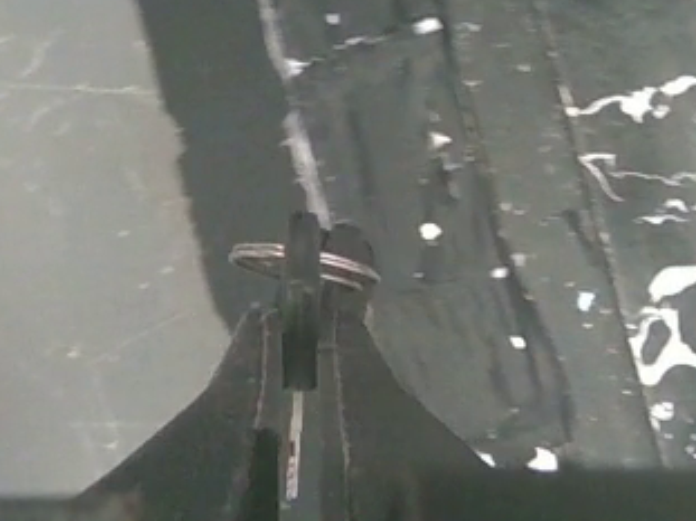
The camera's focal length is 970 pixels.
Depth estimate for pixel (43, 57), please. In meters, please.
0.410 meters

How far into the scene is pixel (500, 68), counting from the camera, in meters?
0.359 meters

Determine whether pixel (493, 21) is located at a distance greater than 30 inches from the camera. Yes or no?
no

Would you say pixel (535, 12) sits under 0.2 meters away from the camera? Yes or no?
no

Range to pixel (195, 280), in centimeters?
40.0 centimeters

